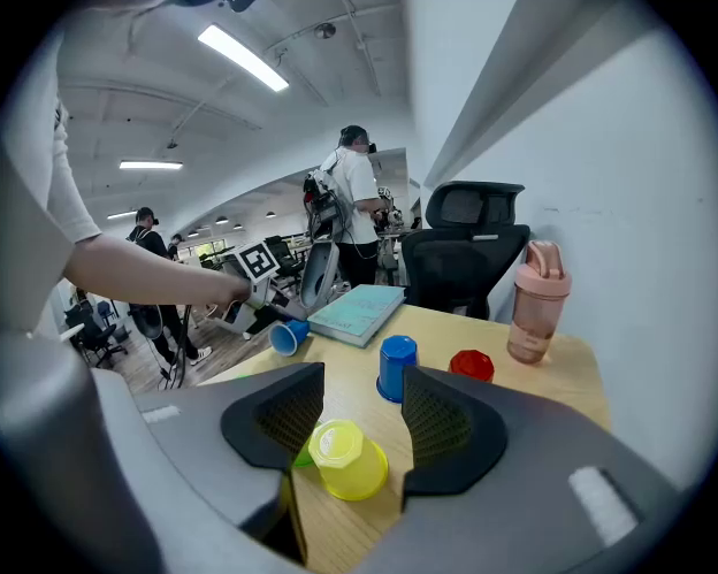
Using depth, how far is the surface at (x=459, y=160) from the surface at (x=386, y=122) (meters)? A rough figure will do. Answer in JSON.
Answer: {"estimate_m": 1.92}
Give the depth of the surface at (x=386, y=122) relative to the camera. Use meters. A rough figure will do. Answer in JSON.
Answer: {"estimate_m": 2.06}
How much distance lies between the surface at (x=512, y=298) and the surface at (x=497, y=228), point to point (meters)? A rough figure will do. Answer in JSON.
Answer: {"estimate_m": 0.43}
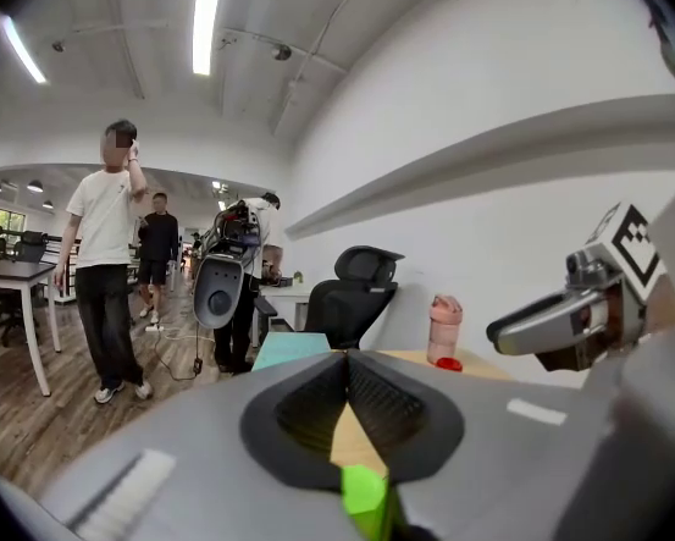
Using depth, how far is the surface at (x=204, y=166) from the surface at (x=236, y=120) (meters)? A rough figure will do. Answer in JSON.
Answer: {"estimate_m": 0.95}
Give the depth of the surface at (x=216, y=176) relative to the camera. Use meters. A rough figure will do. Answer in JSON.
Answer: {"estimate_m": 2.24}
How much distance lies between the surface at (x=237, y=280) and the surface at (x=303, y=238), point to point (meters)? A rough figure will do. Answer in JSON.
Answer: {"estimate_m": 1.37}
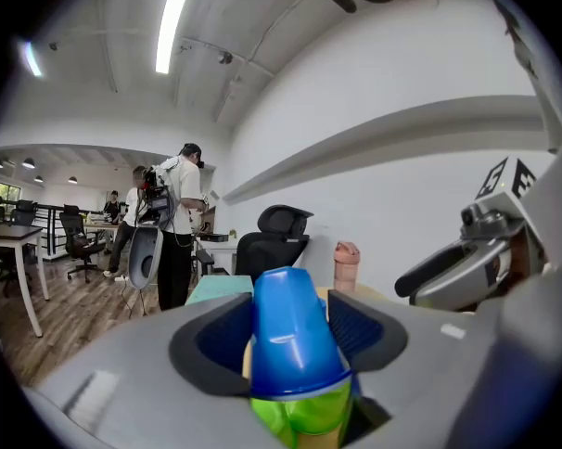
Using depth, how far is the surface at (x=203, y=178) from the surface at (x=249, y=191) (meters)? A rough figure will do. Answer in JSON.
Answer: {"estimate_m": 2.44}
Give the depth of the surface at (x=339, y=134) relative to the camera. Use meters. A rough figure will do. Answer in JSON.
Answer: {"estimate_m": 0.64}
How much distance lies between the surface at (x=227, y=188) and the surface at (x=320, y=104), point to point (meters)? A rough figure will do. Answer in JSON.
Answer: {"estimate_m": 1.90}
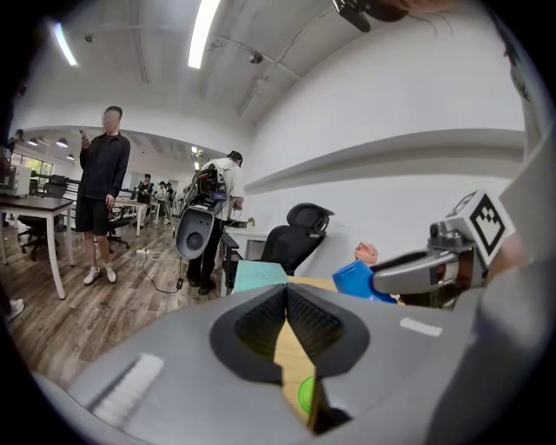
Using depth, how far is the surface at (x=164, y=280) from the surface at (x=353, y=248) (meters)? A rough figure will do. Answer in JSON.
Answer: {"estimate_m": 1.93}
Give the depth of the surface at (x=275, y=221) relative to the camera. Use meters. A rough figure will do. Answer in JSON.
Answer: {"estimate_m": 1.62}
How much distance lies between the surface at (x=361, y=266) and the surface at (x=350, y=292), point to point (meters)? A rough figure will do. Answer in JSON.
Answer: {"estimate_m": 0.03}
